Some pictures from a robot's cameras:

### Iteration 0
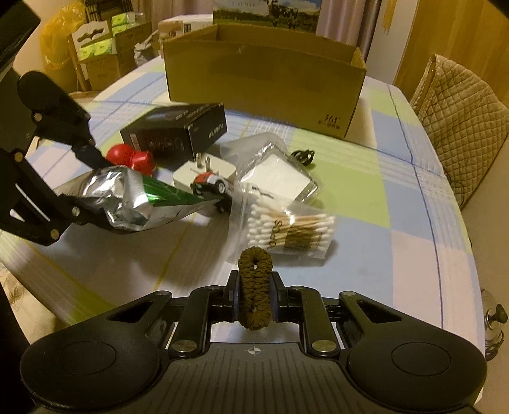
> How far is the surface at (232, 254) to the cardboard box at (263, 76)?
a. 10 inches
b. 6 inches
a
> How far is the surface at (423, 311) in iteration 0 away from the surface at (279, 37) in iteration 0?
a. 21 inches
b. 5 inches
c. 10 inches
a

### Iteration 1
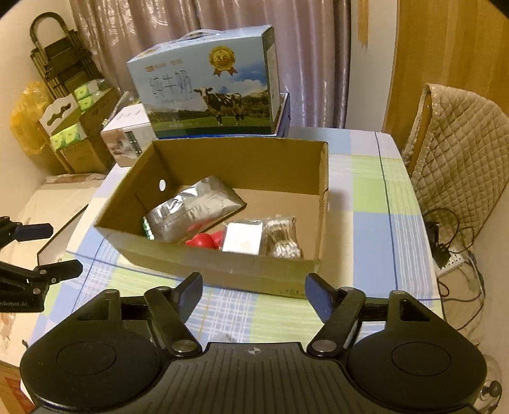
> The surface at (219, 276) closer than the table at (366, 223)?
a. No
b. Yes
b
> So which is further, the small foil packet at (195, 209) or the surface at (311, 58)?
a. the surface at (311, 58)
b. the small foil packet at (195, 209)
a

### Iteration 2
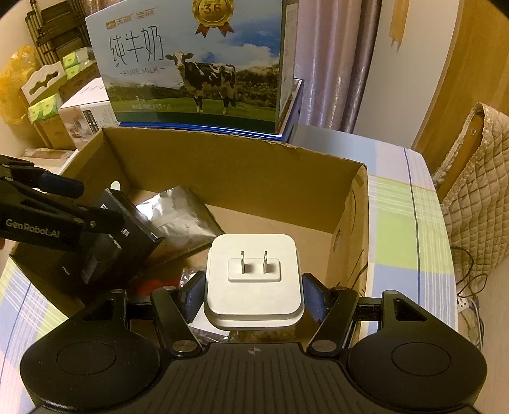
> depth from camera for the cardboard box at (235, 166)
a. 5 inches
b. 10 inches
b
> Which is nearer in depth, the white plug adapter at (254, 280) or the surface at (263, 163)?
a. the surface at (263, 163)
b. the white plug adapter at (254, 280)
b
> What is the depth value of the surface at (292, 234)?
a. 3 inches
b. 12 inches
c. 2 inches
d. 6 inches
b
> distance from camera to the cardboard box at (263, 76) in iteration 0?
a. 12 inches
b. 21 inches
a

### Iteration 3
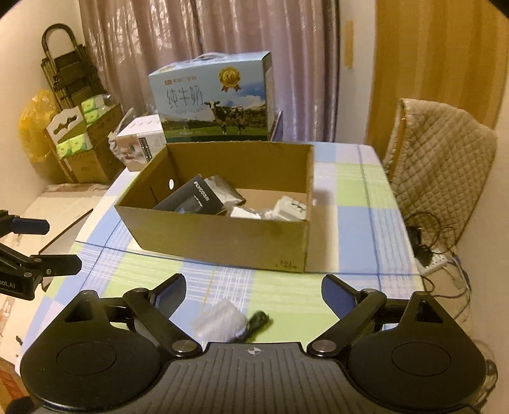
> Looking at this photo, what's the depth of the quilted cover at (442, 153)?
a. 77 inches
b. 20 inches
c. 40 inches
b
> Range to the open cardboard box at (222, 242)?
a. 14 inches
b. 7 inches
a

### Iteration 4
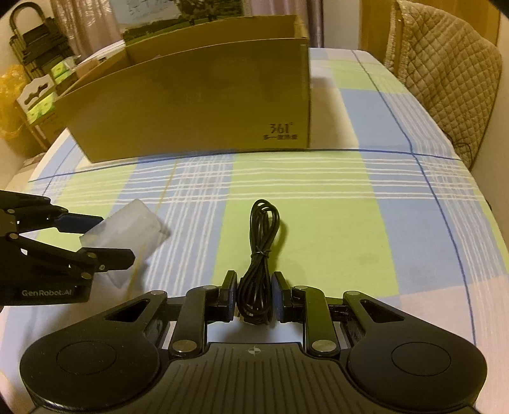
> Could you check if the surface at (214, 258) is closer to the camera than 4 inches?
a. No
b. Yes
a
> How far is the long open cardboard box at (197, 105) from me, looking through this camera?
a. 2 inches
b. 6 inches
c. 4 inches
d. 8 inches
d
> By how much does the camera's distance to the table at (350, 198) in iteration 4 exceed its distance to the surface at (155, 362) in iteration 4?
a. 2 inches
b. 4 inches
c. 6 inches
c

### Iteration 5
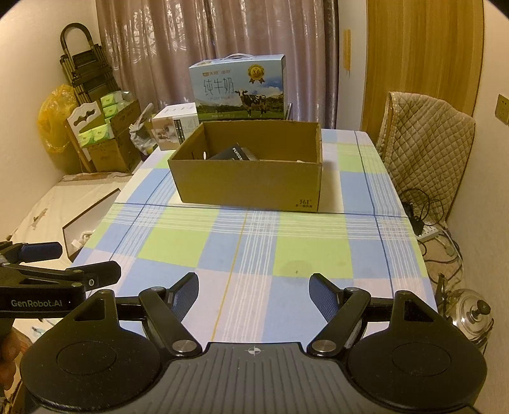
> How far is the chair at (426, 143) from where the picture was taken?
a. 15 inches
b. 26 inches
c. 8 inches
b
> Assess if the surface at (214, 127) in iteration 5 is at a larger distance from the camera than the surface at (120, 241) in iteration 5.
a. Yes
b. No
a
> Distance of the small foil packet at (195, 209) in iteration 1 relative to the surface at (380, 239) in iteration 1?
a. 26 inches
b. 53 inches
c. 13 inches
c
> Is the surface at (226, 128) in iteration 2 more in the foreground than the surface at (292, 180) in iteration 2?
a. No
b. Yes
a
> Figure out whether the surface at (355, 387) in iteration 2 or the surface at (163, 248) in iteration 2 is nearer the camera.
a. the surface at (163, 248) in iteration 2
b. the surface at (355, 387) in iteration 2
b
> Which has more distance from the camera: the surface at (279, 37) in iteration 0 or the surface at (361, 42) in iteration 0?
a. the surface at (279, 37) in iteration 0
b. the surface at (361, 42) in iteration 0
b
